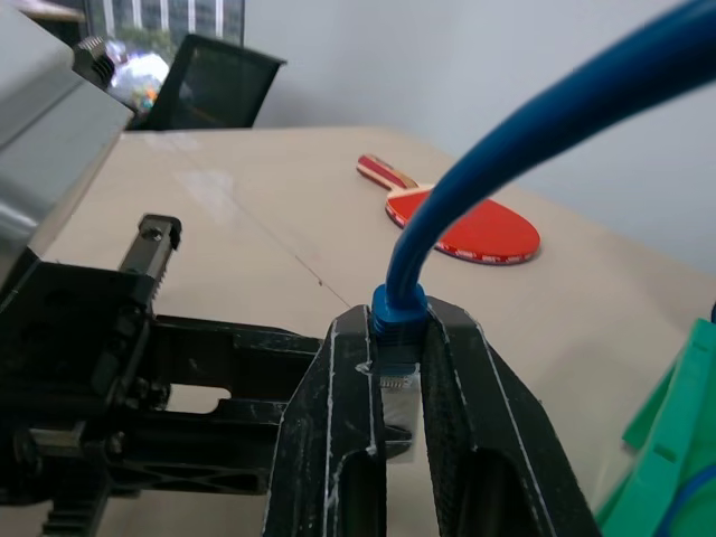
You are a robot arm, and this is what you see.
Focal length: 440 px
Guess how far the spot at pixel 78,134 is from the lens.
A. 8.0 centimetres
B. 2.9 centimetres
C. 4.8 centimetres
A
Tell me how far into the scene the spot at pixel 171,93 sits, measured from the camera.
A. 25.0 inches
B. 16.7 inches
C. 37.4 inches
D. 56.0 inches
C
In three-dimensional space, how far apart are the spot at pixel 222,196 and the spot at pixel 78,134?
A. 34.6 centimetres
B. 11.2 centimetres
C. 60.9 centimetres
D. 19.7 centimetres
A
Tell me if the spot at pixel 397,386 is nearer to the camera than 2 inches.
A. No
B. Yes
A
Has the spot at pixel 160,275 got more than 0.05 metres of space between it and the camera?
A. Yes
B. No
A
